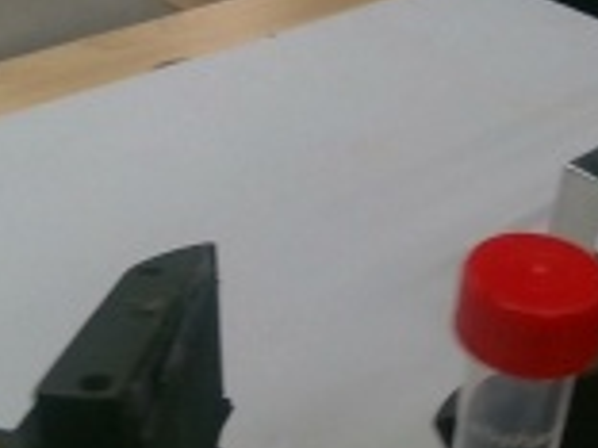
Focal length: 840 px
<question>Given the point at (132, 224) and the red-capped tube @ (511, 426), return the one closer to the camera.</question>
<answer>red-capped tube @ (511, 426)</answer>
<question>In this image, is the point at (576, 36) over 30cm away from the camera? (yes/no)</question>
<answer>Yes</answer>
